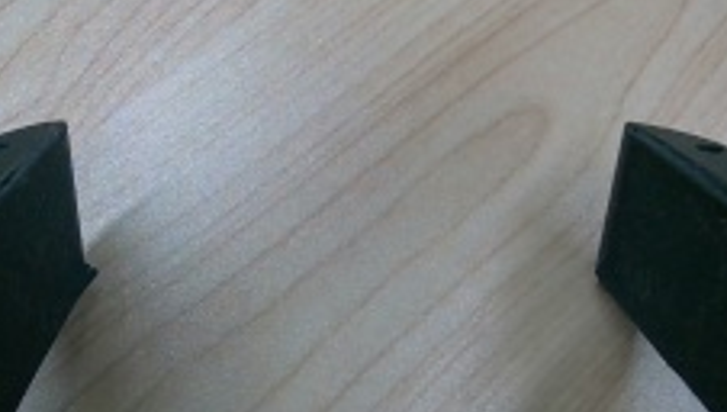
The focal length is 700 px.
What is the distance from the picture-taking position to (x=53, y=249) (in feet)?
0.28

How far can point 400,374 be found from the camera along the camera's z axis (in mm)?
104

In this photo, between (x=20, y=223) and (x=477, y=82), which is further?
(x=477, y=82)

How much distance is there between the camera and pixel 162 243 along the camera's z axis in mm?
107

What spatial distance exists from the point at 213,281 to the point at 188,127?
2.7 cm

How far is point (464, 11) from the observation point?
0.422 ft

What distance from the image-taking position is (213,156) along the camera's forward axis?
0.370 feet

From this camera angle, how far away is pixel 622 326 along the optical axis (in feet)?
0.36

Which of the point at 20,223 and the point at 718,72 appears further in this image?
the point at 718,72

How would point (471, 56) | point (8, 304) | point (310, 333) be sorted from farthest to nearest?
point (471, 56) > point (310, 333) > point (8, 304)

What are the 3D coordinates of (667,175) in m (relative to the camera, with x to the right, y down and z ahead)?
(0.037, -0.004, 0.088)

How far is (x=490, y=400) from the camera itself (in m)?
0.10

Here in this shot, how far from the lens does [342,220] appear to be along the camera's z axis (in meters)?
0.11

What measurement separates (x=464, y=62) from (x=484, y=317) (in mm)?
45

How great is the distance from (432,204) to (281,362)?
0.114ft

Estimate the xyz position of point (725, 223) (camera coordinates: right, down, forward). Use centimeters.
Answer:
(3.9, 0.2, 8.0)

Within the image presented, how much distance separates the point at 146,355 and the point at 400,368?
37mm

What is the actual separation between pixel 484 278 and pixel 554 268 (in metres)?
0.01

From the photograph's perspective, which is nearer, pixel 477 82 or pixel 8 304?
pixel 8 304

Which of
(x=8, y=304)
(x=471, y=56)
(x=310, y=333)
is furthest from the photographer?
(x=471, y=56)

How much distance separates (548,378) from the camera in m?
0.11

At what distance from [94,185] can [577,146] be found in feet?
0.26

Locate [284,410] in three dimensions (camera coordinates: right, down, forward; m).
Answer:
(-0.011, 0.029, 0.100)
